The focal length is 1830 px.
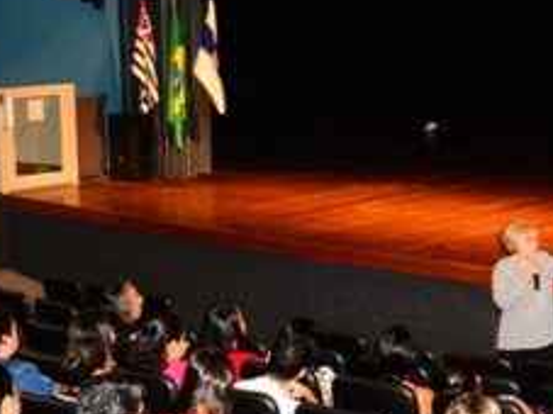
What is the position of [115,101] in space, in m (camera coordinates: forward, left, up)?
(15.54, 1.35, 0.89)

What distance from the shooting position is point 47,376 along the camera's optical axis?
7.23 m

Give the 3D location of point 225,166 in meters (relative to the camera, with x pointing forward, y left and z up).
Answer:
(16.73, 0.46, 0.36)

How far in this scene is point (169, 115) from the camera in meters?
15.3

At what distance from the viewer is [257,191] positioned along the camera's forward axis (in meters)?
14.6

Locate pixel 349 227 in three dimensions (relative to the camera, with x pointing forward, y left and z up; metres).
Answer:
(12.35, -0.49, -0.14)

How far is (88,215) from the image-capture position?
13203 millimetres

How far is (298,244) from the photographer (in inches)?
457

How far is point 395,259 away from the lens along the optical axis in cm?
1105

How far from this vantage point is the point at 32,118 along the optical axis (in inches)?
592

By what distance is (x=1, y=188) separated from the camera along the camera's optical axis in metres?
14.6

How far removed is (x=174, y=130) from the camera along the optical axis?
15345mm

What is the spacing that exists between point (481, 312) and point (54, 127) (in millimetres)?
5554
